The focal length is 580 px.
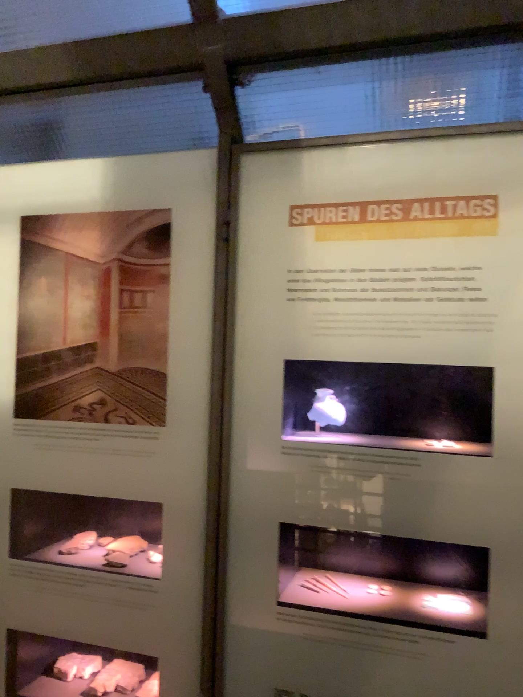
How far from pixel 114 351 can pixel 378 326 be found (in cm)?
54

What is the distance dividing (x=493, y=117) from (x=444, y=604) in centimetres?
87

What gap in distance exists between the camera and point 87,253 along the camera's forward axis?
48.4 inches

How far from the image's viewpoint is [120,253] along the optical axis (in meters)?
1.21

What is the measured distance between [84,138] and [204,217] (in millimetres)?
318

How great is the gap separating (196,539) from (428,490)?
0.45m

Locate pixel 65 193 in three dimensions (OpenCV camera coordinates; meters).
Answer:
(-0.42, -0.32, 1.25)

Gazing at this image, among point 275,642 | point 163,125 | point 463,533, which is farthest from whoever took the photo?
point 163,125

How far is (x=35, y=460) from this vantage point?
1.25m

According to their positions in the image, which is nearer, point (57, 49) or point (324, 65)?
point (324, 65)

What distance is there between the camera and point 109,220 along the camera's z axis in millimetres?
1217

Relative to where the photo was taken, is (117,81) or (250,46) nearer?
(250,46)

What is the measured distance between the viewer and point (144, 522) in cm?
139

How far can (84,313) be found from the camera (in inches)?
48.2

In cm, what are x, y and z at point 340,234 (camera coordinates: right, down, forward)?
(15, -20, 106)

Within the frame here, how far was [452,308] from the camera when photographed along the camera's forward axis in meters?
1.00

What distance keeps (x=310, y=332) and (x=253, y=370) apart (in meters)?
0.13

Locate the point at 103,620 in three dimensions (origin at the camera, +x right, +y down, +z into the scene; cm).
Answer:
(-32, 57, 119)

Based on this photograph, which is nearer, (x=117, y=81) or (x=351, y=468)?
(x=351, y=468)

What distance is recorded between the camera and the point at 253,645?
1081 mm

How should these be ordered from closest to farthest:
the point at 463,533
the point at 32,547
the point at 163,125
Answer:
1. the point at 463,533
2. the point at 163,125
3. the point at 32,547

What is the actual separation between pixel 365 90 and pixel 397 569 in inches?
37.4

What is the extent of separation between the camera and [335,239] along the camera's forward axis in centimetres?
107
